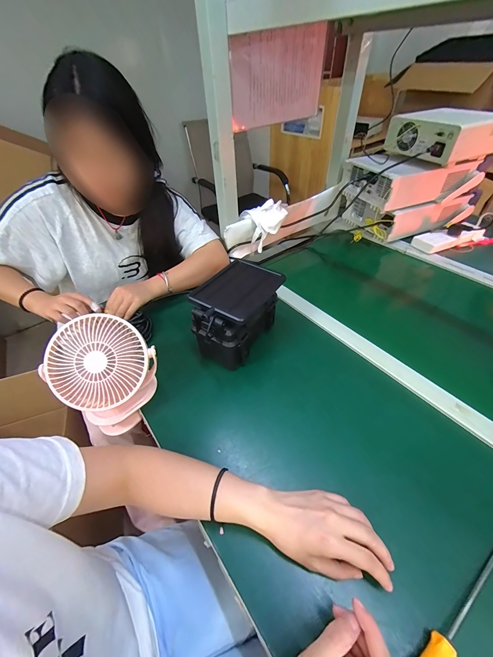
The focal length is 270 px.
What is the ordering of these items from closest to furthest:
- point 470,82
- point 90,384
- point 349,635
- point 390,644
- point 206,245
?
point 349,635 < point 390,644 < point 90,384 < point 206,245 < point 470,82

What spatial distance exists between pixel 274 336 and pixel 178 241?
39.7cm

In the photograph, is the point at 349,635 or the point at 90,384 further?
the point at 90,384

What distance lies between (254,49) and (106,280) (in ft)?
2.122

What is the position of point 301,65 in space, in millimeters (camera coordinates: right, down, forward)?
(139, -669, 687)

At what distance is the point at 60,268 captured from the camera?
0.698 metres

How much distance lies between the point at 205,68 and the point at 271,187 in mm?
1790

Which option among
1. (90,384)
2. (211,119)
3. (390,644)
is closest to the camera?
(390,644)

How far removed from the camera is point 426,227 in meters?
0.857

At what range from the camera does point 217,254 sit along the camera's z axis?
70.3cm

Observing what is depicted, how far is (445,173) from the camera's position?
745mm

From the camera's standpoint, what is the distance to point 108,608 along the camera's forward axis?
0.333 m

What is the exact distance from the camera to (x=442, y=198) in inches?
31.13

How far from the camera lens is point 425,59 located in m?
1.571

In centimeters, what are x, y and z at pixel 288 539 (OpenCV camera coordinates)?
(4.9, 24.6, 31.5)

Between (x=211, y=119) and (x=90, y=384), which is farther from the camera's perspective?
(x=211, y=119)

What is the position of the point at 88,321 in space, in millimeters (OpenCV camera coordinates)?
(-250, -11, 427)

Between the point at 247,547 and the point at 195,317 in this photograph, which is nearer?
the point at 247,547

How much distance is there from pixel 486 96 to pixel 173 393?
221.2 cm

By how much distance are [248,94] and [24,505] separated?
2.763ft

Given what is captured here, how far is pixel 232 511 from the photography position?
34.1 cm

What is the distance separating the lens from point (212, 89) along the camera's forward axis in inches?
21.25

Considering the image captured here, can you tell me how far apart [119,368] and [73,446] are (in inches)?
5.40
